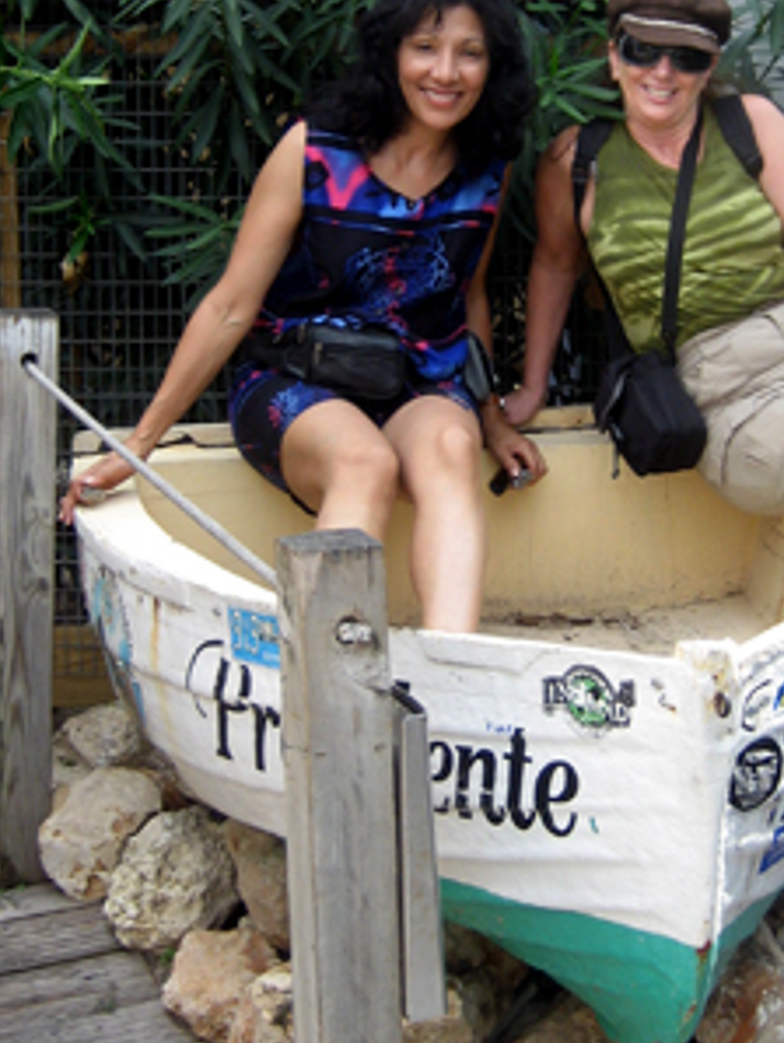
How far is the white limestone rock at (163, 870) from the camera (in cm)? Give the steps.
Opposite edges: (166, 810), (166, 950)
Actual span: about 25.1 cm
Apparent span = 950 - 810 = 140 px
Focal length: about 1800 px
Distance from the camera = focal length * actual span / apparent span = 1800 * 25.1 / 140 = 322.7 cm
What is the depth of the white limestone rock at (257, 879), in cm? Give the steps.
Opposite edges: (253, 828), (283, 954)
Actual span: about 22.7 cm
Apparent span = sqrt((283 - 253)^2 + (954 - 828)^2) = 130 px
Distance from the camera = focal length * actual span / apparent span = 1800 * 22.7 / 130 = 314.3 cm
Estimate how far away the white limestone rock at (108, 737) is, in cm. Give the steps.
Opposite edges: (69, 747), (137, 721)
Actual span: about 15.1 cm
Apparent span = sqrt((137 - 69)^2 + (747 - 721)^2) = 73 px
Distance from the camera = focal length * actual span / apparent span = 1800 * 15.1 / 73 = 372.3 cm
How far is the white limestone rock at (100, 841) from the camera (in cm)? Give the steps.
Opposite edges: (144, 771), (64, 894)
Actual span: about 27.8 cm
Apparent span = sqrt((144 - 64)^2 + (894 - 771)^2) = 147 px
Distance from the camera = focal length * actual span / apparent span = 1800 * 27.8 / 147 = 340.4 cm
